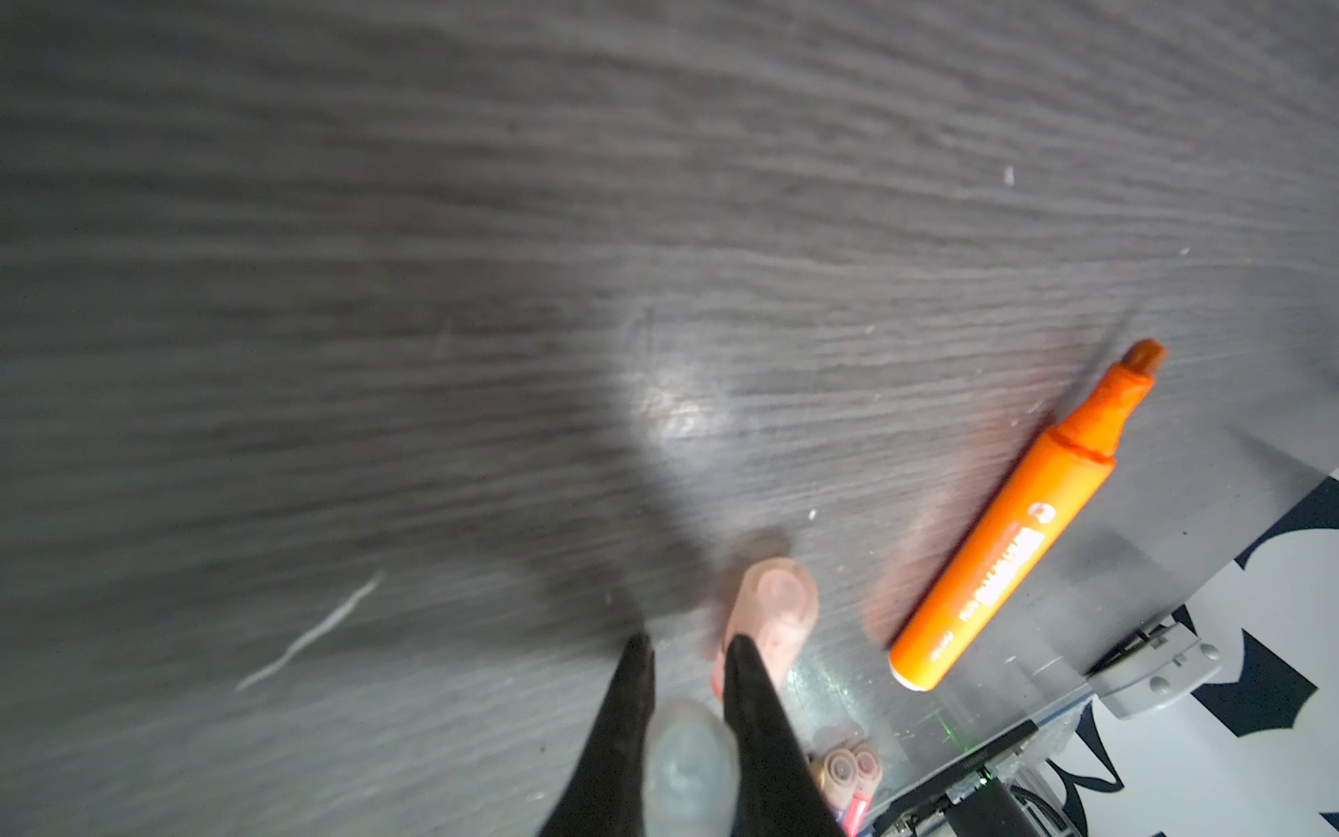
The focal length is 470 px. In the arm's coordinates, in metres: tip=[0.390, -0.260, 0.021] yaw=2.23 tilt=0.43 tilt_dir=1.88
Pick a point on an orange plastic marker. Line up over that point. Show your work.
Orange plastic marker: pixel (1067, 466)
Where the gripper would land: (668, 635)
Error right in the picture ≈ 0.094 m
Error up in the picture ≈ 0.022 m
Picture right, in the arm's axes = (cos(yaw), sin(yaw)) = (cos(2.23), sin(2.23)) = (-0.612, 0.790)
Picture up, in the arm's axes = (-sin(yaw), cos(yaw)) = (-0.790, -0.612)
Move = error right × picture right + error up × picture up = 0.094 × (-0.612, 0.790) + 0.022 × (-0.790, -0.612) = (-0.075, 0.061) m
Target = tip + move = (0.390, -0.260) + (-0.075, 0.061) = (0.315, -0.199) m
Length of the move = √((-0.075)² + 0.061²) = 0.097 m
Lined up already (within 0.02 m)? 0.097 ≥ 0.02, so no
